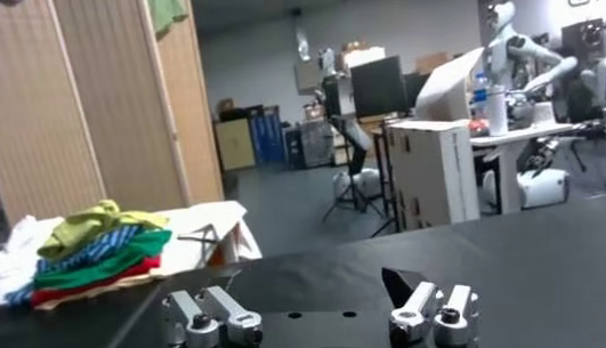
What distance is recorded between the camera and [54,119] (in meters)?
2.011

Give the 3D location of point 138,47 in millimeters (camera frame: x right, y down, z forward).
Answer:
(-888, -682, 2029)

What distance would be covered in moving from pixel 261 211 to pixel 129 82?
2355 millimetres

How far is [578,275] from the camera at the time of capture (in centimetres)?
44.5

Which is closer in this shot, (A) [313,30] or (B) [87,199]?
(B) [87,199]

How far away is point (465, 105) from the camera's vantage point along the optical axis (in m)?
2.456

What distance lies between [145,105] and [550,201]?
278.9cm

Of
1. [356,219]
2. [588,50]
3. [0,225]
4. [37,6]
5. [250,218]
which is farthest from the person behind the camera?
[588,50]

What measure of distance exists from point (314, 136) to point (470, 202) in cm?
509.4

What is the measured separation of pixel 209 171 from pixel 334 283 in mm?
2105

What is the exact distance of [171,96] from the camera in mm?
2224

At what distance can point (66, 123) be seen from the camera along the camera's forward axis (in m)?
2.045

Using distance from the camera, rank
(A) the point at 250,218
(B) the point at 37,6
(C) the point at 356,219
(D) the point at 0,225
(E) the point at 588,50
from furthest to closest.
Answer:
(E) the point at 588,50 > (A) the point at 250,218 > (C) the point at 356,219 > (D) the point at 0,225 > (B) the point at 37,6

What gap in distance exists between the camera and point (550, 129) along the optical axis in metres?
1.390

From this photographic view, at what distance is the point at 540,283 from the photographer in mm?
443

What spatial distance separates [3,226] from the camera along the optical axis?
221.6cm

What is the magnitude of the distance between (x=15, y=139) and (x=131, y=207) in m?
0.665

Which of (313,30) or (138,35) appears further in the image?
(313,30)

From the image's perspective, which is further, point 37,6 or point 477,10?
point 477,10

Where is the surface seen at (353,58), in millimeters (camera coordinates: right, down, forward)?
(939, -2149, 7090)

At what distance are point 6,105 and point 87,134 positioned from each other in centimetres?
38.3

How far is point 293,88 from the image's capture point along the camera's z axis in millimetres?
7470

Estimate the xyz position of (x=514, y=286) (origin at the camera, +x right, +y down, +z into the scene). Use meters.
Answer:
(0.255, 0.136, 0.447)
